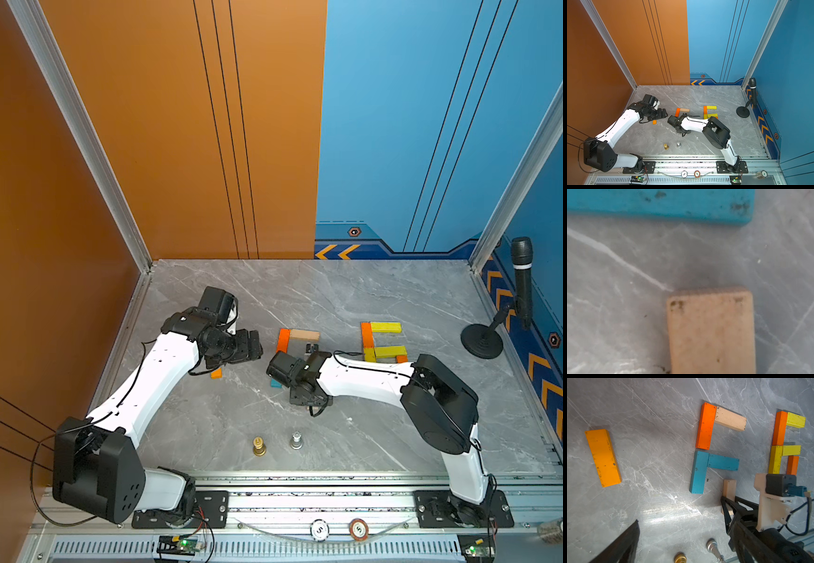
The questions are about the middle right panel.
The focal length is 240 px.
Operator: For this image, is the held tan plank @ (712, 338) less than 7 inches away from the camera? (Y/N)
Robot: Y
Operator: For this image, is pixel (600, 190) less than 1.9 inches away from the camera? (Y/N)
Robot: N
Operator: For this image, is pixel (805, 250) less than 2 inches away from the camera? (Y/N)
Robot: N
